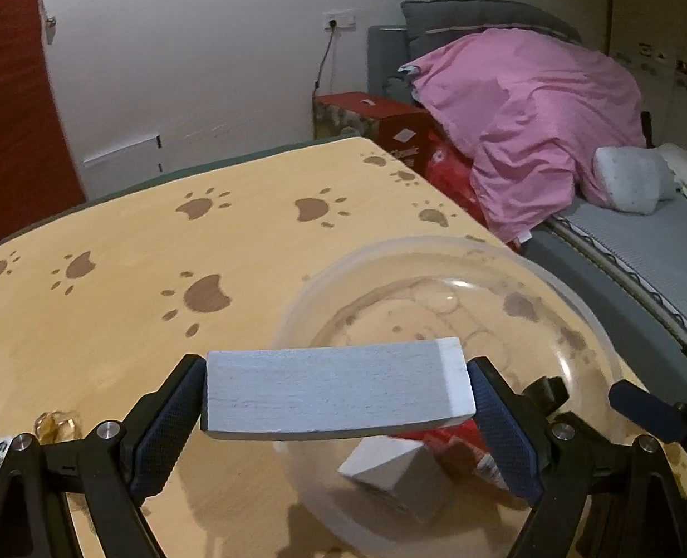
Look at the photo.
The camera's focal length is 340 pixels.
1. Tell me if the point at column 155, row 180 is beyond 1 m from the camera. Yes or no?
no
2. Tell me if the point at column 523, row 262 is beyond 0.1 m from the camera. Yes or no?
yes
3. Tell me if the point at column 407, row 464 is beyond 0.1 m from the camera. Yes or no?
yes
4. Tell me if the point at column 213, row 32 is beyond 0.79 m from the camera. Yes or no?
yes
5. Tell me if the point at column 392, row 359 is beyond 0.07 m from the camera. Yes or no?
yes
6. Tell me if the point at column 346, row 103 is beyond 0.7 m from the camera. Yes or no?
yes
